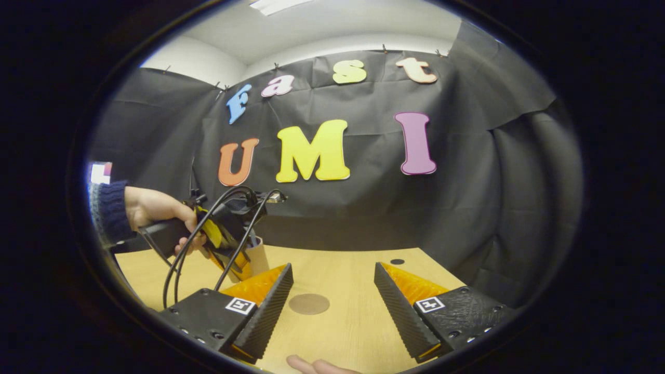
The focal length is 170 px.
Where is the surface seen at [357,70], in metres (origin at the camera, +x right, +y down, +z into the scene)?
(0.134, -0.804, 0.724)

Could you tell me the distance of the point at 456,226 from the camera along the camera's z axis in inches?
22.43

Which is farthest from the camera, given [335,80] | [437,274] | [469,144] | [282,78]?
[282,78]

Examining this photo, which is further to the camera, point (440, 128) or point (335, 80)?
point (335, 80)

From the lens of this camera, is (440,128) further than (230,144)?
No

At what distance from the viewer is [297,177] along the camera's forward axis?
0.764 metres

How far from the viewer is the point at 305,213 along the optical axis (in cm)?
73.1

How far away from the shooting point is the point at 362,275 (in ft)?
1.554

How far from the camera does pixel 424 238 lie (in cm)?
63.0

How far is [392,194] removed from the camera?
647 millimetres

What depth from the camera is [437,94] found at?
563 mm

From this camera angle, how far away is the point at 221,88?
3.302ft

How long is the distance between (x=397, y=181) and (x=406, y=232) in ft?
0.825

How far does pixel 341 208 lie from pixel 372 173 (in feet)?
0.685

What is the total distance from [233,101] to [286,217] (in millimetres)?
1146

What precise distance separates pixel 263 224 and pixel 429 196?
0.780 m

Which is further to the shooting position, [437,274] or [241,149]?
[241,149]

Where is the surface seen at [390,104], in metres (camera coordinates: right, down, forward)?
(0.267, -0.468, 0.664)

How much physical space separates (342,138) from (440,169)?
0.455 metres

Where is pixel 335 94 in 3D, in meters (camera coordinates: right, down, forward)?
(0.008, -0.591, 0.763)

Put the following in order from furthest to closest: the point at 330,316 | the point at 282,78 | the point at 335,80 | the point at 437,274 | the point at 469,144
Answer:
the point at 282,78, the point at 335,80, the point at 469,144, the point at 437,274, the point at 330,316

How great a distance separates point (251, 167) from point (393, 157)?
72.8 cm

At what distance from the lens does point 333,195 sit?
0.709 m
